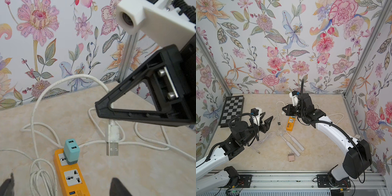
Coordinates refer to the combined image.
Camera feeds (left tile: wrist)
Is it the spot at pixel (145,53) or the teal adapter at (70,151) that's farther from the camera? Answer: spot at pixel (145,53)
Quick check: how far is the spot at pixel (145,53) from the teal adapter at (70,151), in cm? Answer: 63.6
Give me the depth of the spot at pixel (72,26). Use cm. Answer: 61.6
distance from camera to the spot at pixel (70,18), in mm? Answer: 595
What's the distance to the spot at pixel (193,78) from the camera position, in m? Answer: 0.148
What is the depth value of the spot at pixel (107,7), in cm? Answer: 68.6
